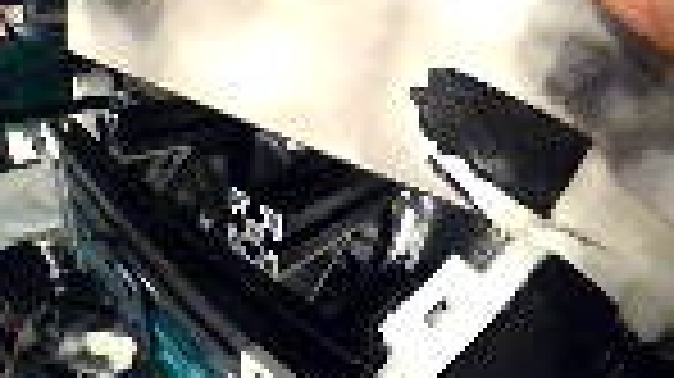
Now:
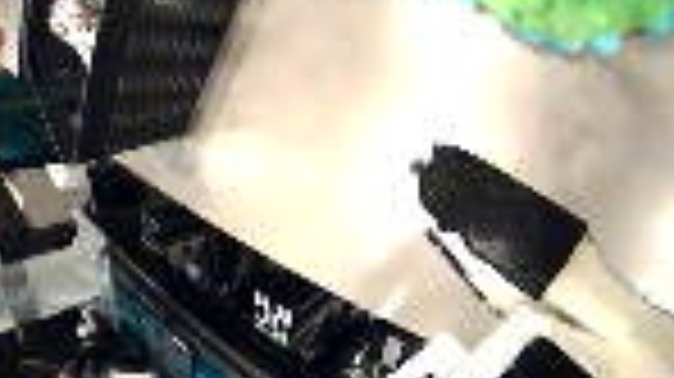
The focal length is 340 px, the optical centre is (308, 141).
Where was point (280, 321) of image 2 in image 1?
[266, 233]
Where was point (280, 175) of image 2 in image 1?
out of view
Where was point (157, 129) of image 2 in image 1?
out of view
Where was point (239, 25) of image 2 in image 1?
out of view
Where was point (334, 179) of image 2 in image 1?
out of view
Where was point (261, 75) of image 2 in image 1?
out of view
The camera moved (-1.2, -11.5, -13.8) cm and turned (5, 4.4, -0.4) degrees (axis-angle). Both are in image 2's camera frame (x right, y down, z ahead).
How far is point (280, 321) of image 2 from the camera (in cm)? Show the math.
Same point in image 1: (266, 233)
Lens distortion: too large to triangulate
Depth by eye: about 34.0 cm
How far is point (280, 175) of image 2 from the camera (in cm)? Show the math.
Same point in image 1: out of view, so can't triangulate
Depth by eye: about 32.7 cm
